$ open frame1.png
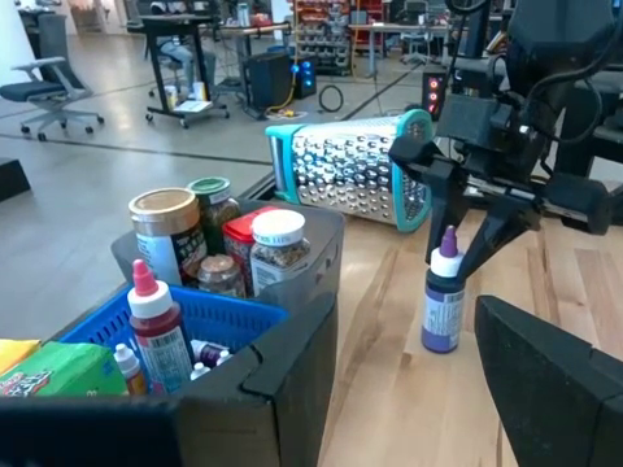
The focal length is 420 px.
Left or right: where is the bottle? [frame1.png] Left
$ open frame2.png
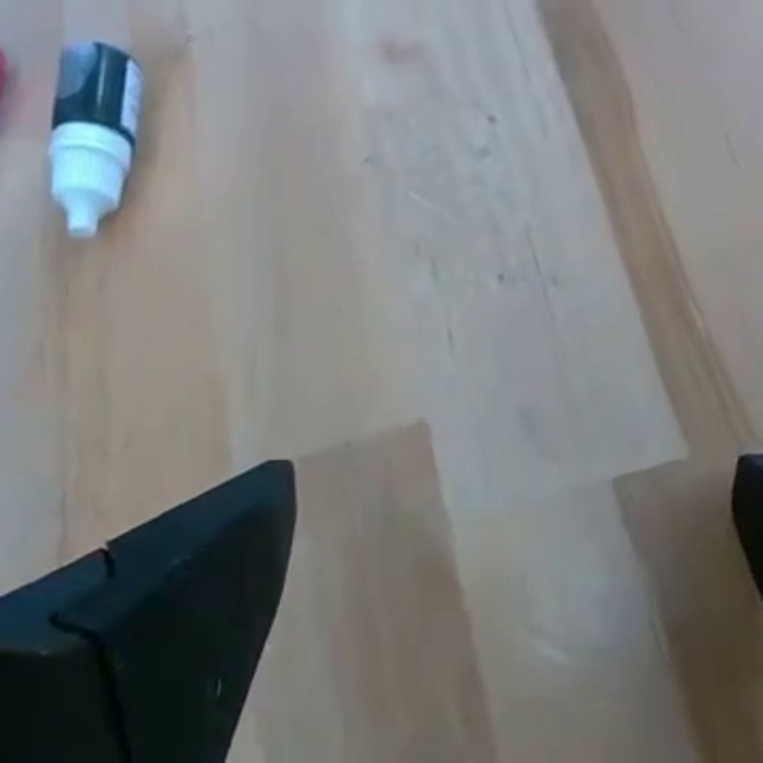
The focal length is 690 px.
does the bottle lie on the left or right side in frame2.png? Left
